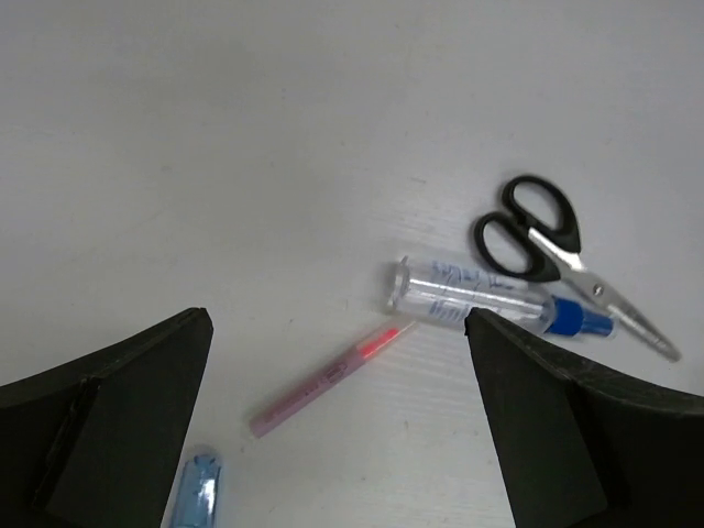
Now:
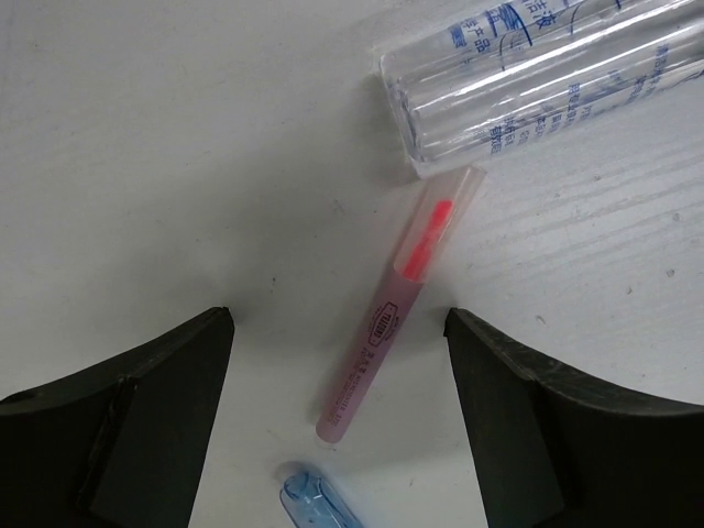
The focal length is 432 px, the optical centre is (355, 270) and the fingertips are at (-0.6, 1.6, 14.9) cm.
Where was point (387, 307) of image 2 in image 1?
[341, 364]
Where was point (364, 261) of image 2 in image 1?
[344, 335]
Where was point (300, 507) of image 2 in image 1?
[194, 478]
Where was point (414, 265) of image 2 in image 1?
[368, 350]
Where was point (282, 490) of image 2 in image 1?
[190, 460]
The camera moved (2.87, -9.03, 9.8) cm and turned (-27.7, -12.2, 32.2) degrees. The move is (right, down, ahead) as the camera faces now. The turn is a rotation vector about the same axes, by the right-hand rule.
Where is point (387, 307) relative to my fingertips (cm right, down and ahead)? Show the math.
Match in image 1: (341, 364)
Lens distortion: small
Without the rotation = (341, 364) rotated by (27.7, 12.2, -32.2) degrees = (426, 127)
Shift in y = 127 − 307 = -180 px
Pixels from centre = 127 − 270 = -143 px
Depth = (focal length × move down − pixels from centre × move ahead) / shift = (432 × (-9.03) − (-143) × 9.8) / (-180) = (-3900.96 − (-1401.4)) / (-180) = -2499.56 / (-180) = 13.9 cm
Right of the camera = (x − centre x) × depth / focal length = (387 − 355) × 13.9 / 432 = 1.0 cm
Down from the camera = (y − centre y) × depth / focal length = (307 − 270) × 13.9 / 432 = 1.2 cm
From the fingertips = (right, down, depth) − fingertips = (1.0, 1.2, 13.9) − (-0.6, 1.6, 14.9) = (1.6, -0.4, -1.0) cm
Between the fingers? maybe
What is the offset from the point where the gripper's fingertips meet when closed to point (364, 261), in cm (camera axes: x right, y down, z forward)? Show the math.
Match in image 1: (344, 335)
Lens distortion: small
Without the rotation = (344, 335) rotated by (27.7, 12.2, -32.2) degrees = (413, 98)
Shift in y = 98 − 261 = -163 px
Pixels from centre = 98 − 270 = -172 px
Depth = (focal length × move down − pixels from centre × move ahead) / shift = (432 × (-9.03) − (-172) × 9.8) / (-163) = (-3900.96 − (-1685.6)) / (-163) = -2215.36 / (-163) = 13.6 cm
Right of the camera = (x − centre x) × depth / focal length = (364 − 355) × 13.6 / 432 = 0.3 cm
Down from the camera = (y − centre y) × depth / focal length = (261 − 270) × 13.6 / 432 = -0.3 cm
From the fingertips = (right, down, depth) − fingertips = (0.3, -0.3, 13.6) − (-0.6, 1.6, 14.9) = (0.9, -1.9, -1.3) cm
Between the fingers? no
